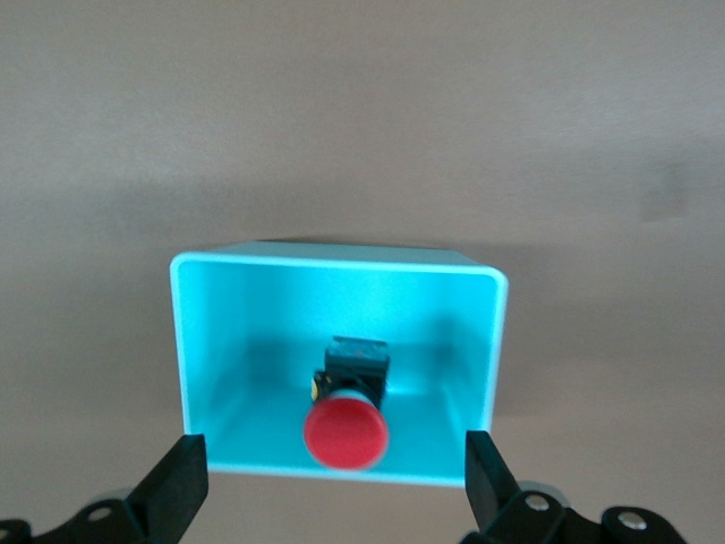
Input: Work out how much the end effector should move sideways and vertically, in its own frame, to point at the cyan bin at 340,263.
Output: 0.1 cm left, 6.5 cm up
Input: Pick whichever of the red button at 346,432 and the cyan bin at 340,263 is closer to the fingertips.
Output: the red button
